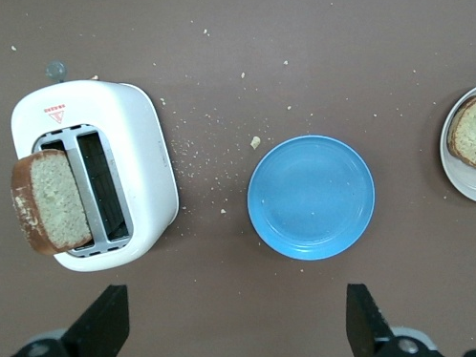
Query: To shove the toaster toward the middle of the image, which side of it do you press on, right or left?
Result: left
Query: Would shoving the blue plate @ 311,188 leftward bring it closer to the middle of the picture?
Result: yes
